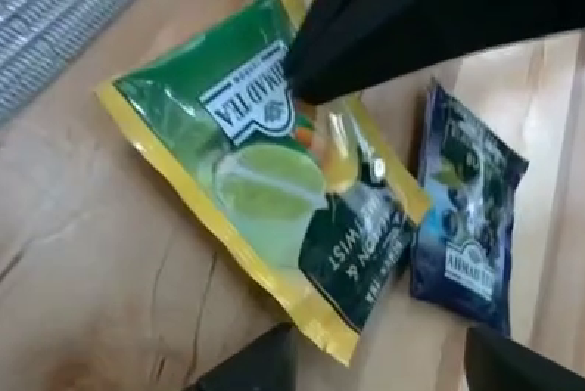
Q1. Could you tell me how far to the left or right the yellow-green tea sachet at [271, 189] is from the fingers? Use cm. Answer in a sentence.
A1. Laterally, the yellow-green tea sachet at [271, 189] lies away from the gripper tips by 2.7 cm to the left.

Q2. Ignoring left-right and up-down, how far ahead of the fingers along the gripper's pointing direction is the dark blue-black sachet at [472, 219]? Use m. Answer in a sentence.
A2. The approach-axis offset between the TCP and the dark blue-black sachet at [472, 219] is 0.059 m.

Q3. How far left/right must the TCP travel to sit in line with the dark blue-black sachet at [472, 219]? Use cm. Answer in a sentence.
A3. The horizontal offset in the image from the tool tip to the dark blue-black sachet at [472, 219] is 3.1 cm to the right.

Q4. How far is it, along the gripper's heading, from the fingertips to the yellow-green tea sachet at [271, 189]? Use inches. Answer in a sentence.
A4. Depth-wise, along the approach, the yellow-green tea sachet at [271, 189] lies in front of the fingers by 0.4 in.

